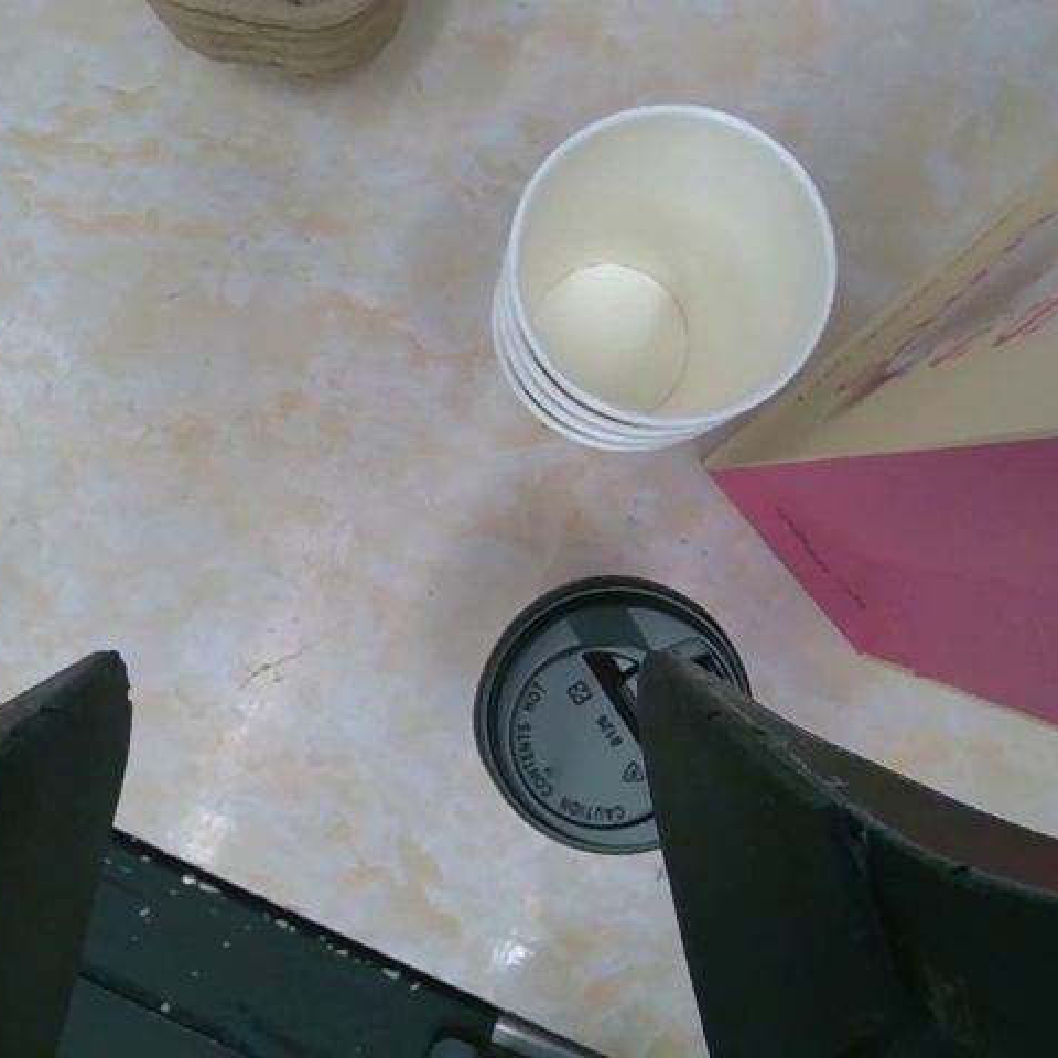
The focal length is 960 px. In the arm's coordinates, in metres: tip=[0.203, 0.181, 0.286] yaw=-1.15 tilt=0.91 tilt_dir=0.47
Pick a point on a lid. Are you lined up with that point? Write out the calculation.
Lid: at (554, 706)
Spot straight below the gripper: (430, 609)
Offset right in the picture: about 0.042 m
Offset up in the picture: about -0.026 m
Picture right, in the arm's axes = (cos(yaw), sin(yaw)) = (cos(-1.15), sin(-1.15)) = (0.408, -0.913)
Picture up, in the arm's axes = (-sin(yaw), cos(yaw)) = (0.913, 0.408)
Move = offset right * picture right + offset up * picture up = 0.042 * (0.408, -0.913) + (-0.026) * (0.913, 0.408) = (-0.007, -0.049) m
Goal = tip + move = (0.203, 0.181) + (-0.007, -0.049) = (0.196, 0.132) m
Distance to move = sqrt((-0.007)^2 + (-0.049)^2) = 0.049 m
Lined up (within 0.02 m)? 0.049 >= 0.02, so no
